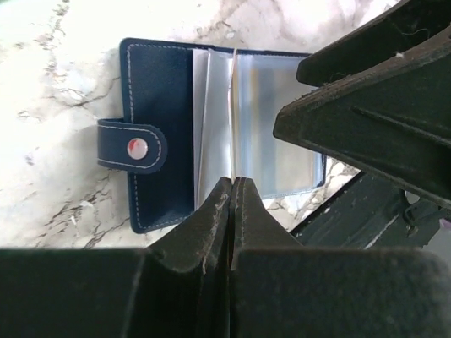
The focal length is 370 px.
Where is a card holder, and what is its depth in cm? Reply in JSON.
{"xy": [149, 141], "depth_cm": 15.6}
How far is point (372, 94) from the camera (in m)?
0.141
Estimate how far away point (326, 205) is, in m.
0.307
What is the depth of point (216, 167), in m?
0.225
